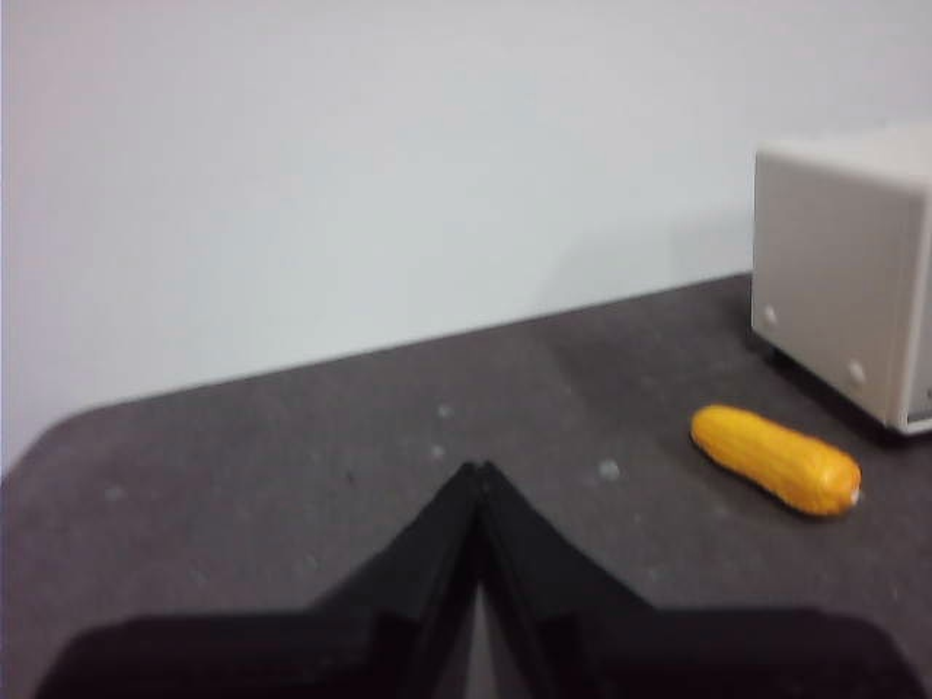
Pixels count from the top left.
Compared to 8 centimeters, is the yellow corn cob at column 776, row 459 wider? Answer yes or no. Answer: no
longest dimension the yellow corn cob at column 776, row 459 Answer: approx. 13 centimeters
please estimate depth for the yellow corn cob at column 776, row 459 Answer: approx. 44 centimeters
